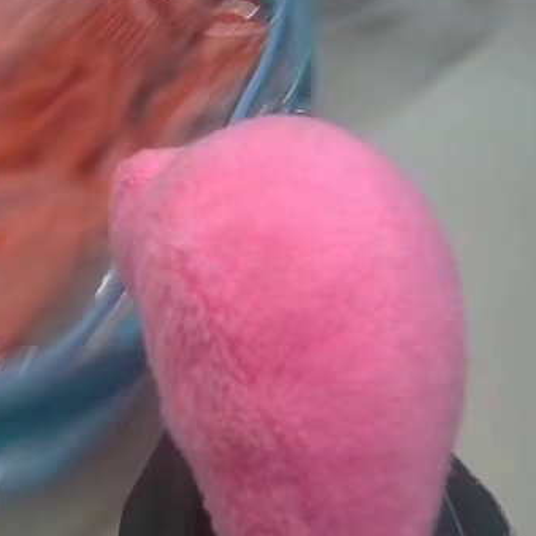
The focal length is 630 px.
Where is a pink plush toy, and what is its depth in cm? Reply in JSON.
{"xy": [284, 264], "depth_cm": 5.4}
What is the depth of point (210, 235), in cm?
5.8
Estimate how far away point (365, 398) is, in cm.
5.3
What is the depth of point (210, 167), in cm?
6.1
